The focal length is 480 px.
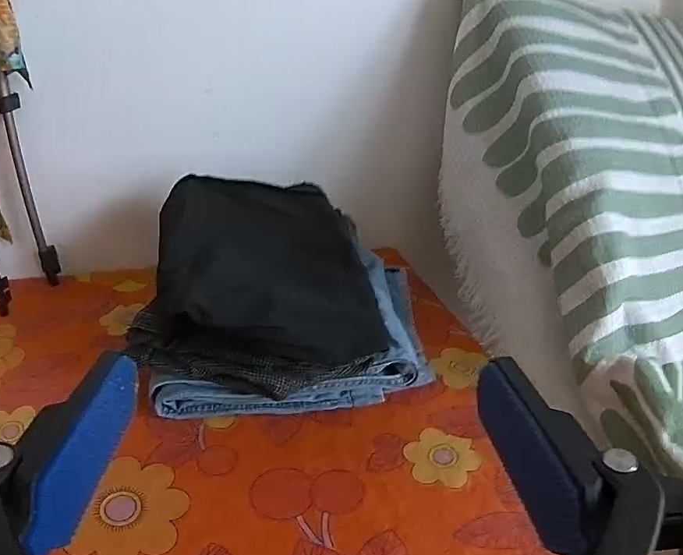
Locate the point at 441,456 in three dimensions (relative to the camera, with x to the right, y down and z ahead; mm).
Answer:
(86, 153, 385)

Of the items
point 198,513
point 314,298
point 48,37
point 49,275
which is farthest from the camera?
point 49,275

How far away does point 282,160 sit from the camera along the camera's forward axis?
0.611m

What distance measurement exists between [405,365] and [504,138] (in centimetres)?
28.2

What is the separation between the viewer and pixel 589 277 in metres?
0.430

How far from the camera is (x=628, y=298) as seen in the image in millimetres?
422

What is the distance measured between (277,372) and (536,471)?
0.315 m

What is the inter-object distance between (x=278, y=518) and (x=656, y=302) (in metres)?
0.438

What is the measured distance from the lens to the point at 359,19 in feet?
1.799

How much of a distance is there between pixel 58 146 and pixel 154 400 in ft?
1.136

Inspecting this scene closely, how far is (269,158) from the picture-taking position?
0.604 m

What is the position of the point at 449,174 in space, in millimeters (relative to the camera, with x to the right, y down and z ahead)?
(137, -128, 585)

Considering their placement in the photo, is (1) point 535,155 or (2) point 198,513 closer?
(2) point 198,513

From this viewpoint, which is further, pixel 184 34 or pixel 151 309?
pixel 184 34

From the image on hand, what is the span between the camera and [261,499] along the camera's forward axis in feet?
1.102

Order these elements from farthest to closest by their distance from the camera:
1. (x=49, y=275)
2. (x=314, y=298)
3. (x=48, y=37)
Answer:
(x=49, y=275) > (x=48, y=37) > (x=314, y=298)

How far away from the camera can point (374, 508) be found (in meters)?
0.337

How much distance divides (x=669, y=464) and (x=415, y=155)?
1.690ft

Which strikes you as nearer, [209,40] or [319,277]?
[319,277]

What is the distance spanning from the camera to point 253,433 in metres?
0.396

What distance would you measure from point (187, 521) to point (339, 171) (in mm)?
478

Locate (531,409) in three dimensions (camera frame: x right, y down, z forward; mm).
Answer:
(39, 28, 91)

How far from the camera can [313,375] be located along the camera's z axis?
0.396m
